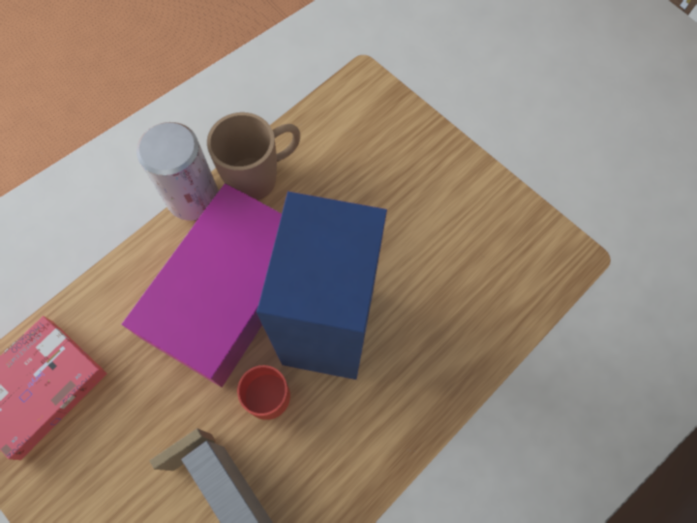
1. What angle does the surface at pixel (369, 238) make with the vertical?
Roughly 90°.
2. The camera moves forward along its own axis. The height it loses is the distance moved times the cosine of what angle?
Roughly 21°.
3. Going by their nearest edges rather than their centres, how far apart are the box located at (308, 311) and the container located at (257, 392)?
Roughly 12 mm.
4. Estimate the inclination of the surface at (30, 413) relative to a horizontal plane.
Roughly 0°.
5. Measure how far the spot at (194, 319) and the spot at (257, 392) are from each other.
Roughly 109 mm.
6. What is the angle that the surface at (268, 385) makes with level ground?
Roughly 0°.
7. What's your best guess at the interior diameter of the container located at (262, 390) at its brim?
Roughly 48 mm.
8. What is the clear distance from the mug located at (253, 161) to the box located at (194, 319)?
Roughly 6 mm.
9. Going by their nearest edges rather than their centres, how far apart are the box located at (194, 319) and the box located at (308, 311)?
Roughly 9 mm.
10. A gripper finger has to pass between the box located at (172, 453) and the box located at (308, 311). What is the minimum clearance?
Roughly 105 mm.
